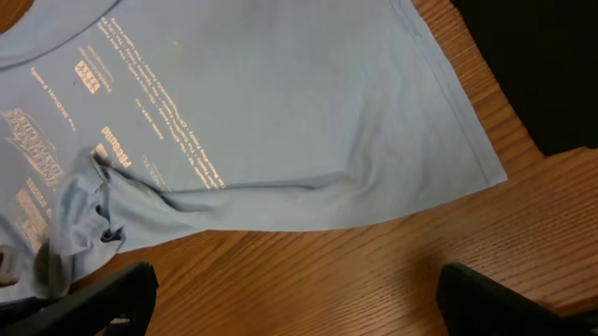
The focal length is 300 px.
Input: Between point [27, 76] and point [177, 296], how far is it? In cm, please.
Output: 34.0 centimeters
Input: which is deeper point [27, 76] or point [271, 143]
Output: Point [27, 76]
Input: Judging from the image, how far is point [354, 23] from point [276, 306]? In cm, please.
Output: 29.9 centimeters
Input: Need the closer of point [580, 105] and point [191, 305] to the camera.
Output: Point [580, 105]
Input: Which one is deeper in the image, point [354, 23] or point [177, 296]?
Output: Point [177, 296]
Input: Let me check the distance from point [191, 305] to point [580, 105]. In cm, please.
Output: 42.9 centimeters
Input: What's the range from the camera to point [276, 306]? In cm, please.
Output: 33.4 centimeters
